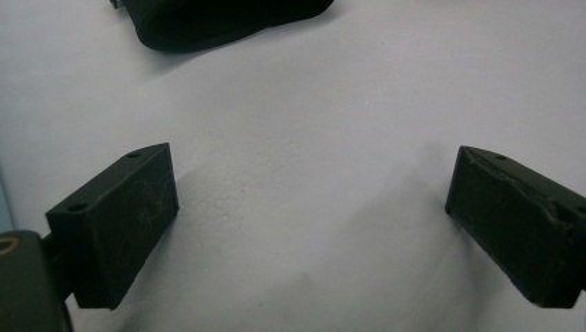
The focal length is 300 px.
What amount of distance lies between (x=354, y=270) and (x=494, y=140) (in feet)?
0.242

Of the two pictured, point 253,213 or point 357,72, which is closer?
point 253,213

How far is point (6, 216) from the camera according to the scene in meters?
0.094

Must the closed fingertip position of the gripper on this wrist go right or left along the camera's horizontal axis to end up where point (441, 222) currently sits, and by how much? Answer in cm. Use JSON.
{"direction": "right", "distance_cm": 3.9}

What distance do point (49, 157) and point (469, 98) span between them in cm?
16.0

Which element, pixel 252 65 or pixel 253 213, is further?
pixel 252 65

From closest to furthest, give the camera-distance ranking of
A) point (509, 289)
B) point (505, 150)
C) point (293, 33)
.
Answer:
1. point (509, 289)
2. point (505, 150)
3. point (293, 33)

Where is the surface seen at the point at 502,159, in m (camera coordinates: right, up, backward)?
(0.056, 0.002, -0.079)

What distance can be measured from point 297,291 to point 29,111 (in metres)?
0.120

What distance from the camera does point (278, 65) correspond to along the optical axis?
0.124 meters

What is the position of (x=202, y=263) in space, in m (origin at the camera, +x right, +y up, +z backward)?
(-0.028, -0.030, -0.092)

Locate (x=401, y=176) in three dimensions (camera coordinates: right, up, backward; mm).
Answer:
(38, -4, -105)

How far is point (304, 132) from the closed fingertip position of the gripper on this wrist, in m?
0.016

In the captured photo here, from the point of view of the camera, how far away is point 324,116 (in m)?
0.115

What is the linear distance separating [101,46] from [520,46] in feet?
0.601

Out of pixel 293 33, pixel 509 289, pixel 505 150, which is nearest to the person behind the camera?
pixel 509 289

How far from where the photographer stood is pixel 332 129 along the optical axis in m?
0.113

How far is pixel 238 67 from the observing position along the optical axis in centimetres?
12.4

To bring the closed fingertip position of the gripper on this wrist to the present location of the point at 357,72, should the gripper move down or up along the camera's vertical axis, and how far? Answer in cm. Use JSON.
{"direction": "up", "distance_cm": 4.1}

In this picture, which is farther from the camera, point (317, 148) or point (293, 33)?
point (293, 33)

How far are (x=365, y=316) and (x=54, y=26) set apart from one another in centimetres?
17.0

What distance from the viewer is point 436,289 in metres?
0.090

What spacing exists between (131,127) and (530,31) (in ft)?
0.580

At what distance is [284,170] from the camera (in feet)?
0.344

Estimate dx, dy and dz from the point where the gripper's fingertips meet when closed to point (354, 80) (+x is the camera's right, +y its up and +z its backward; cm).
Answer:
(1.5, 3.7, -1.1)

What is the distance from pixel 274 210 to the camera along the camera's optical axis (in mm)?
99

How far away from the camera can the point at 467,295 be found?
89 mm
